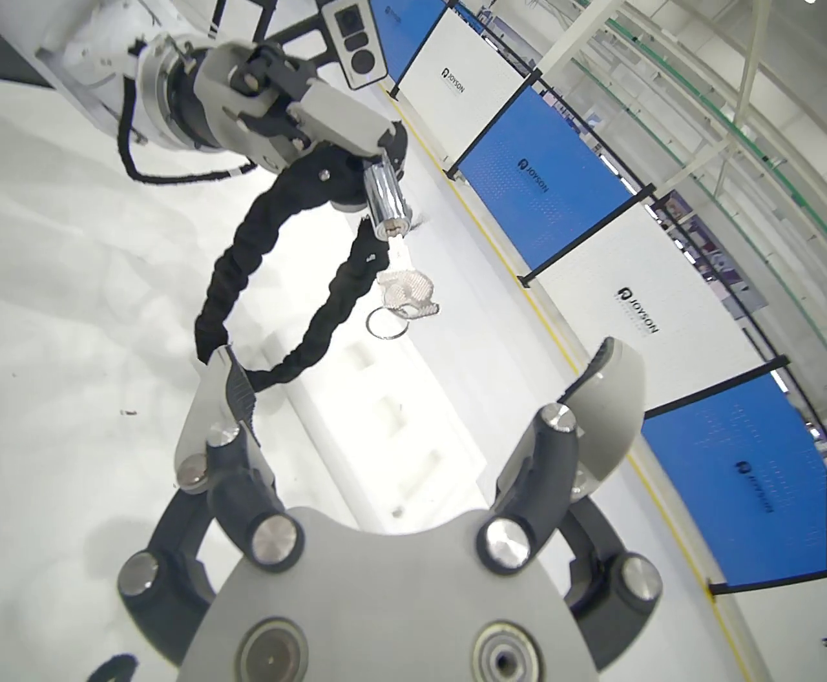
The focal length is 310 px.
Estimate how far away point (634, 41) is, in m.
3.305
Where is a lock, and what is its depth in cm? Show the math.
Location: (387, 196)
Opposite edges: (376, 161), (397, 235)
Span in the image = sqrt((397 - 376)^2 + (235 - 161)^2) = 77 px
Physical span ≈ 4.1 cm
Distance from the camera = focal length * physical span / span in the image = 310 * 4.1 / 77 = 16.5 cm
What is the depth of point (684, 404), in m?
2.213
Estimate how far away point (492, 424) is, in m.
1.530
